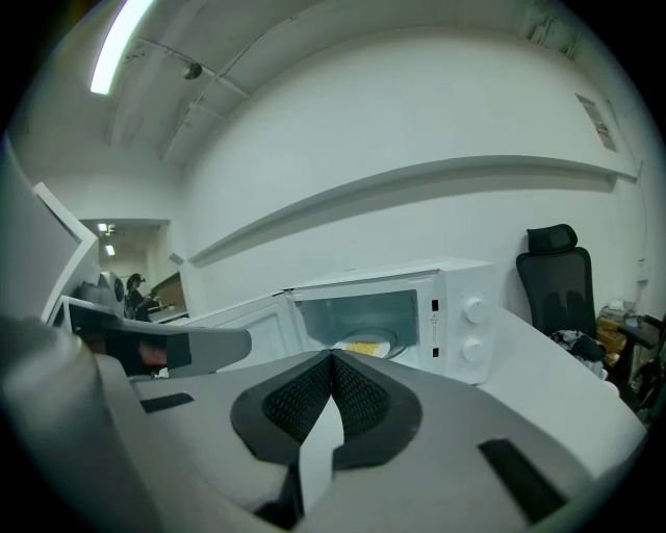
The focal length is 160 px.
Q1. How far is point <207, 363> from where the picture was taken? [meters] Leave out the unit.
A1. 0.079

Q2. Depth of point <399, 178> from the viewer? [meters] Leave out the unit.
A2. 0.808

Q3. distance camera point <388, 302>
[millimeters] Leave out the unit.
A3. 540

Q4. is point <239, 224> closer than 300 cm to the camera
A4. yep

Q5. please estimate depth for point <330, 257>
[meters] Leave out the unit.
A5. 1.076

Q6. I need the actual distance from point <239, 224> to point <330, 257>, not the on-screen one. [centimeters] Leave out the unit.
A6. 85.1

